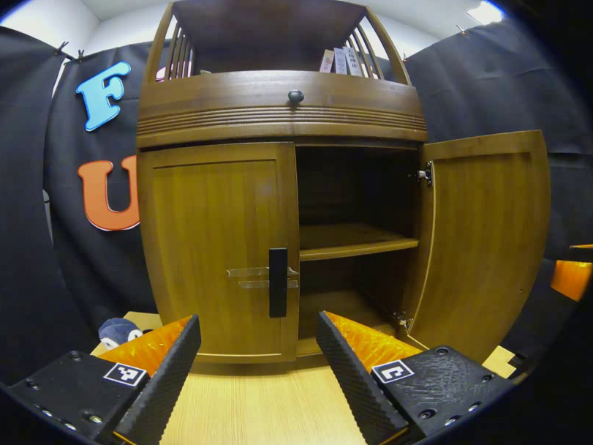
the depth at point column 146, row 115? A rough figure will do. Don't use digits.
Twenty-nine centimetres.

the depth at point column 255, row 320? A rough figure will do. Don't use digits.
Forty centimetres.

the depth at point column 348, row 189? A rough figure will do. Don't use digits.
Seventy-three centimetres.

the depth at point column 393, row 212? A rough figure will do. Don't use digits.
Fifty-three centimetres.

the depth at point column 90, row 273? A rough figure will do. Don't use digits.
Sixty-one centimetres.

the depth at point column 398, row 268? A rough figure will do. Don't use digits.
Fifty-two centimetres.

